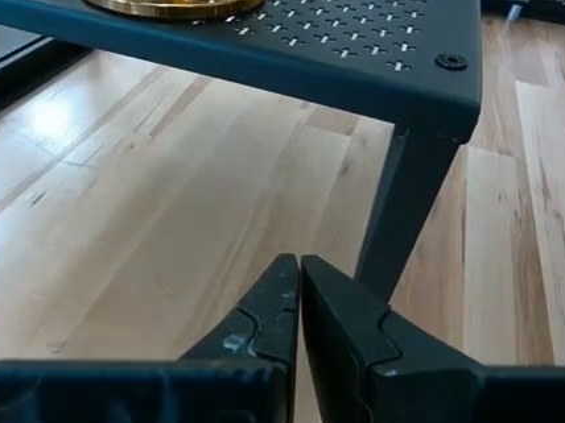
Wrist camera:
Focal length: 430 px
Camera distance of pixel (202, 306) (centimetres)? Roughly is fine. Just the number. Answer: 21
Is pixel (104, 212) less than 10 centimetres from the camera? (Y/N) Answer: N
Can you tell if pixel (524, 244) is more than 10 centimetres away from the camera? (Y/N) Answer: Y
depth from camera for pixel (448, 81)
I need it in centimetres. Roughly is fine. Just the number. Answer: 12
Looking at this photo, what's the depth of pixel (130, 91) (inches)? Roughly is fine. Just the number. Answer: 14
